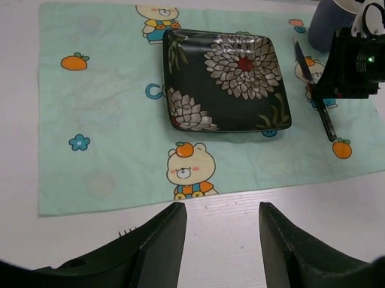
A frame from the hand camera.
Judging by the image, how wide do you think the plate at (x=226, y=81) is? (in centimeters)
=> Approximately 19.5 cm.
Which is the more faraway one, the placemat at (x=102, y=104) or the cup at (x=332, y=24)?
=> It would be the cup.
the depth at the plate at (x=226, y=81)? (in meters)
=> Looks like 0.485 m.
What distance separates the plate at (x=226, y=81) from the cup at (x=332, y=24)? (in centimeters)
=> Around 21.8 cm.
